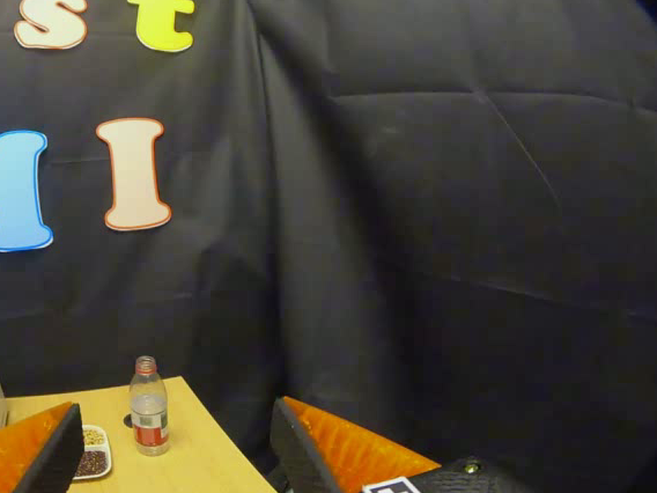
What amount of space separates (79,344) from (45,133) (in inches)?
22.71

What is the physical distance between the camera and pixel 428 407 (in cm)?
74.4

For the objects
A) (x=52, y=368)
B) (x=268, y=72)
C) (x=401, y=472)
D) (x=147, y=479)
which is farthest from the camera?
(x=268, y=72)

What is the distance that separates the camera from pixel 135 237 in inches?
31.01

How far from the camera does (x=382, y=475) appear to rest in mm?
94

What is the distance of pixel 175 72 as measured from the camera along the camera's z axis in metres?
0.839

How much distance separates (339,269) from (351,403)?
361 mm

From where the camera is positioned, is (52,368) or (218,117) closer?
(52,368)

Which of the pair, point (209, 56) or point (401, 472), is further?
point (209, 56)

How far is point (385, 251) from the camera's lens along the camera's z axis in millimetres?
778

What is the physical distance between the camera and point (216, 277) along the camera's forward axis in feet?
3.038

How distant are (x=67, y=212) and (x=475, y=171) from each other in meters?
0.855

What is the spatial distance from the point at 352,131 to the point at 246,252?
17.20 inches

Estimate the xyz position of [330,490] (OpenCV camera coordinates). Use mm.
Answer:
(9, 76, 85)

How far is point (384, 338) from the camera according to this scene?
79.4cm

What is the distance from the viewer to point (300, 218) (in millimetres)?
859

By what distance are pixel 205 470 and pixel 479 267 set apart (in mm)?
619

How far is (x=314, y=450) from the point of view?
4.18 inches

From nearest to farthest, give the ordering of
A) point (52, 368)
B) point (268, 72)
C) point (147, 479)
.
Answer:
1. point (147, 479)
2. point (52, 368)
3. point (268, 72)

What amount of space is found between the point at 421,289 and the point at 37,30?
1104 mm

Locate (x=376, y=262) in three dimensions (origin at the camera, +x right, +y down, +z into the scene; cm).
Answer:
(10.5, 3.7, 79.8)

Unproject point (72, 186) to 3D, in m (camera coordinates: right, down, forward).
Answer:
(-0.551, -0.159, 0.666)

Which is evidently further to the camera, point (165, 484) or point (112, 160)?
point (112, 160)
